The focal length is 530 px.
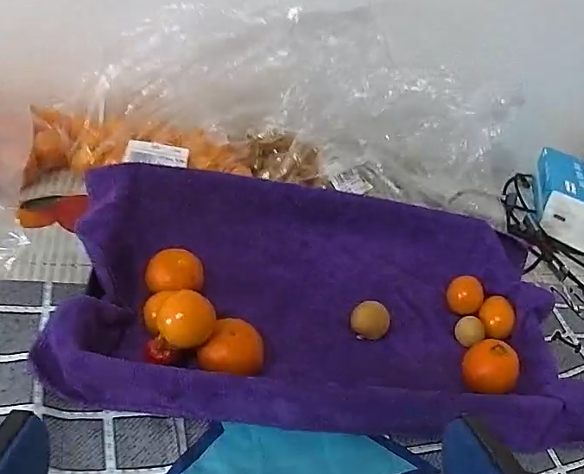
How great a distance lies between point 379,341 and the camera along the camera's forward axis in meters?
0.371

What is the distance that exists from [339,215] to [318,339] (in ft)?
0.431

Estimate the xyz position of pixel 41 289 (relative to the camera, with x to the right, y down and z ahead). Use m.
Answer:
(-0.170, 0.034, 0.331)

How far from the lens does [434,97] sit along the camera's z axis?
49.3cm

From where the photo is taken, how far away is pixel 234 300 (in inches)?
14.49

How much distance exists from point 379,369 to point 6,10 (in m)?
0.460

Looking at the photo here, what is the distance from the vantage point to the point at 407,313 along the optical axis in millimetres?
399

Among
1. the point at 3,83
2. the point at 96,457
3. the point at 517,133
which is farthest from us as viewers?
the point at 517,133

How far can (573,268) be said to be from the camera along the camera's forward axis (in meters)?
0.527

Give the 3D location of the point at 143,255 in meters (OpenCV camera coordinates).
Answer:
(-0.108, 0.013, 0.379)

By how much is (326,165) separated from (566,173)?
0.317m

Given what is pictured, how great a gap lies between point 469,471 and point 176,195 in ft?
1.171

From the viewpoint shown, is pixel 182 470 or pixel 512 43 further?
pixel 512 43

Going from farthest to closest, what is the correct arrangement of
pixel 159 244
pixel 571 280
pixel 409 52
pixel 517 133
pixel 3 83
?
pixel 517 133, pixel 409 52, pixel 571 280, pixel 3 83, pixel 159 244

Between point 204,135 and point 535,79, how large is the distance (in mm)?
424

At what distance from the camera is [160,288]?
0.338 meters

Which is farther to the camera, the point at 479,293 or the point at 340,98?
the point at 340,98

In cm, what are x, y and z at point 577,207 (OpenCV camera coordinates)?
(31.9, -3.7, 53.2)

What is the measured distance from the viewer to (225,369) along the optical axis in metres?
0.300

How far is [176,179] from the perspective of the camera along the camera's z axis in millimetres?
421

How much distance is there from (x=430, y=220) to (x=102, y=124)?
30.5cm

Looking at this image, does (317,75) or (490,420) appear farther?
(317,75)

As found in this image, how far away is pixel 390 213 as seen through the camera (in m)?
0.459
